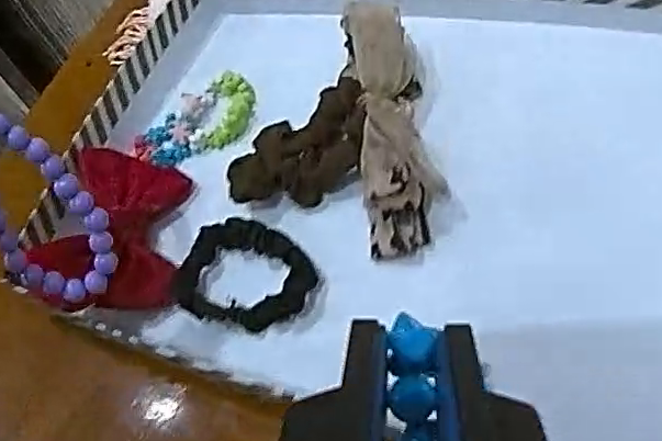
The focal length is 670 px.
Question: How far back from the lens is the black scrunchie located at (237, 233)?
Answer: That's 306 mm.

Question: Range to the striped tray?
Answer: 309 mm.

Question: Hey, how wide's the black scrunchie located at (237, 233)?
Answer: roughly 48 mm

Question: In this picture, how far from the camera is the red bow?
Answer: The red bow sits about 335 mm away.

